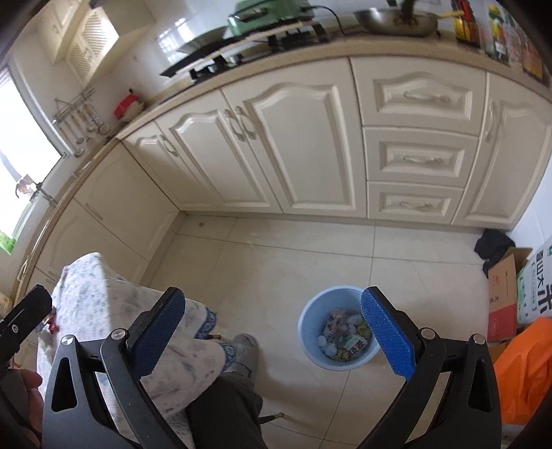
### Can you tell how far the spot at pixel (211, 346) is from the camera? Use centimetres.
Roughly 33.0 cm.

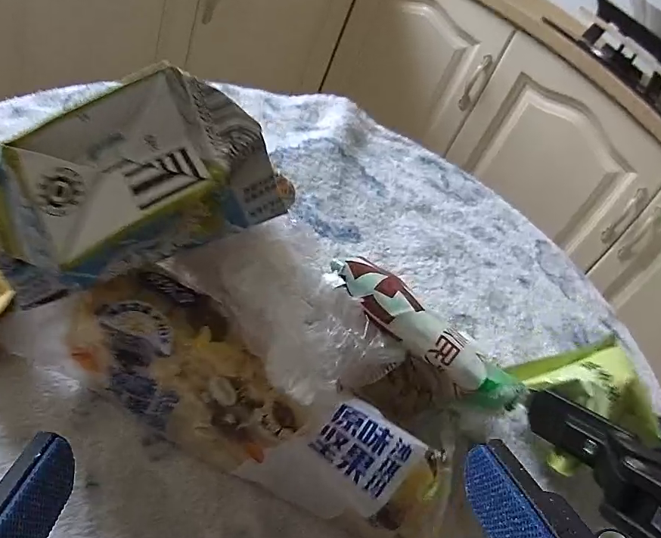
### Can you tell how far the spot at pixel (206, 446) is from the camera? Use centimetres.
Roughly 17.5 cm.

